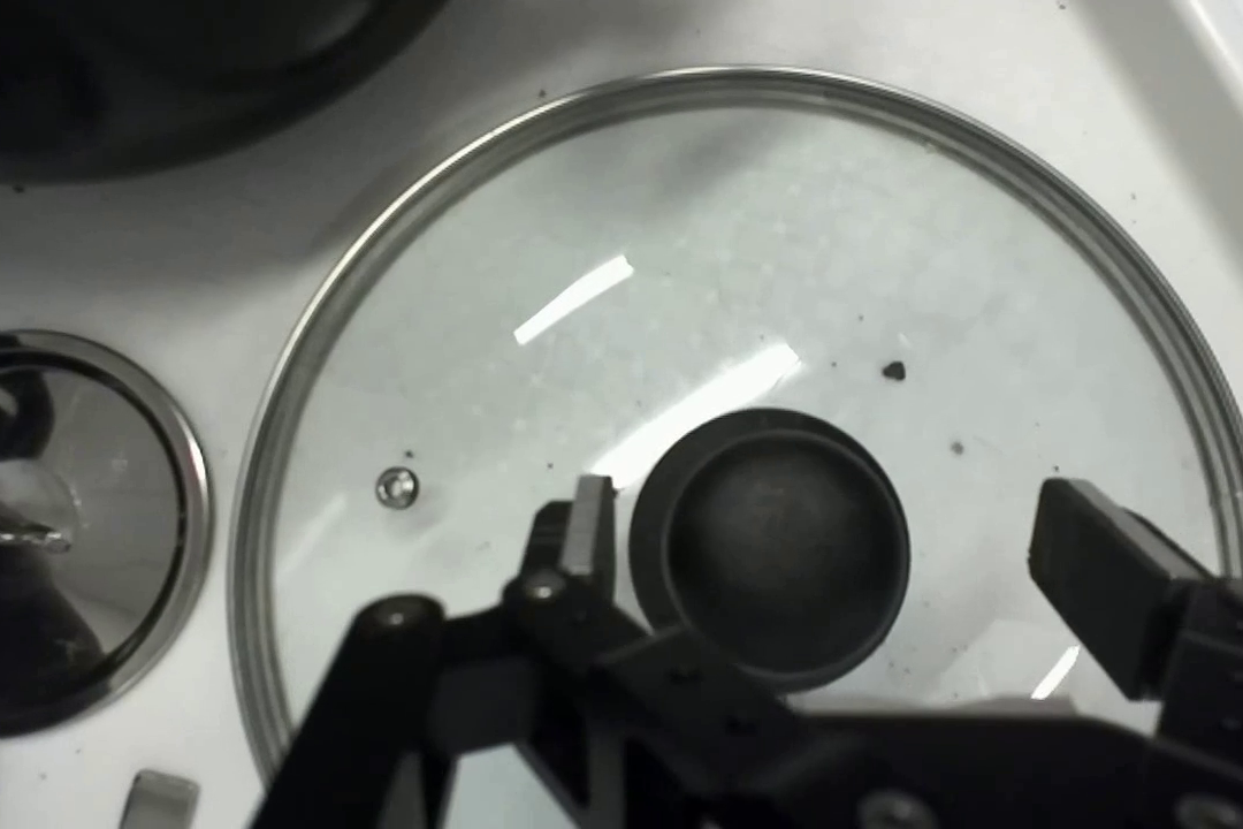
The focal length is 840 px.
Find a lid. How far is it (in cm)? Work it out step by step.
Location: (727, 240)
Opposite edges: (254, 436), (1218, 371)
Size in the image = sqrt((1218 - 254)**2 + (436 - 371)**2) = 966 px
Real size ~ 25.7 cm
Depth = focal length * real size / size in the image = 840 * 25.7 / 966 = 22.3 cm
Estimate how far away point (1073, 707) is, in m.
0.217
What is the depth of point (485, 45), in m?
0.243
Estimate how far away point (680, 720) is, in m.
0.087
